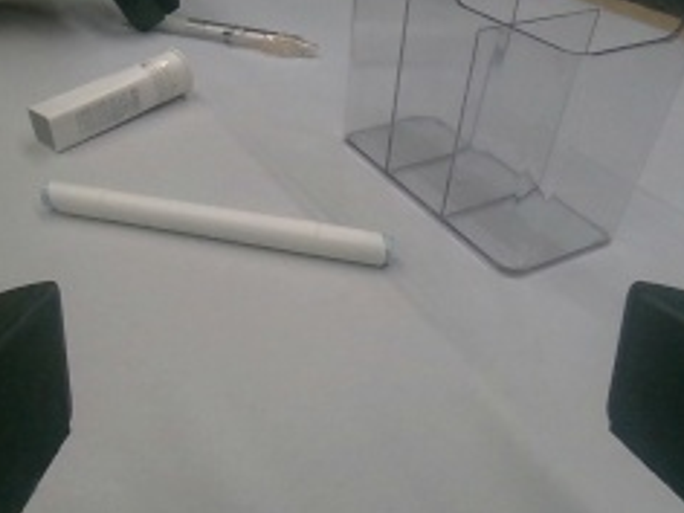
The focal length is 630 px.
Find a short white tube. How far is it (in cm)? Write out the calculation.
Position in the image: (305, 236)
Edges: (44, 193), (387, 251)
Apparent span = √((387 - 44)² + (251 - 193)²) = 348 px
Real span ≈ 14.3 cm
Depth = focal length · real span / apparent span = 630 · 14.3 / 348 = 25.9 cm
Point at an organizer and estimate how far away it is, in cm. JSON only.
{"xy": [488, 111], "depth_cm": 22.2}
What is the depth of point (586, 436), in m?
0.185
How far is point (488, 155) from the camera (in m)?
0.229
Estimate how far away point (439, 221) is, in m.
0.268
